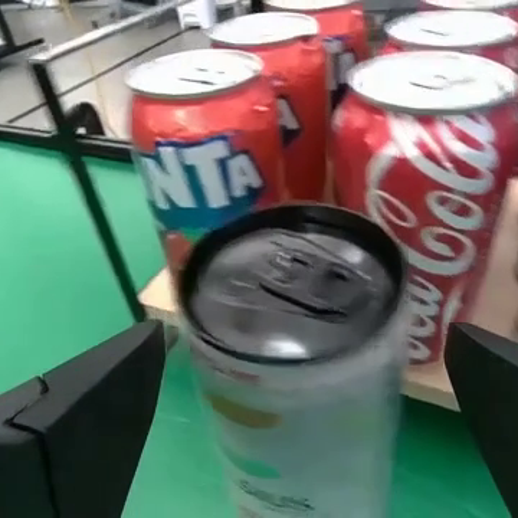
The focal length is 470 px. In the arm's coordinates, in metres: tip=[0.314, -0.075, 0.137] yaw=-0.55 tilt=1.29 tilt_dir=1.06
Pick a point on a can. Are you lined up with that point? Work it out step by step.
Can: at (301, 346)
Spot straight below the gripper: (309, 340)
Offset right in the image ≈ -0.001 m
Offset up in the image ≈ -0.015 m
Image right, in the arm's axes = (cos(yaw), sin(yaw)) = (cos(-0.55), sin(-0.55)) = (0.853, -0.523)
Image up, in the arm's axes = (-sin(yaw), cos(yaw)) = (0.523, 0.853)
Move = offset right * image right + offset up * image up = -0.001 * (0.853, -0.523) + (-0.015) * (0.523, 0.853) = (-0.009, -0.012) m
Goal = tip + move = (0.314, -0.075) + (-0.009, -0.012) = (0.305, -0.087) m
Length of the move = sqrt((-0.009)^2 + (-0.012)^2) = 0.015 m
Lined up (within 0.02 m)? 0.015 < 0.02, so yes
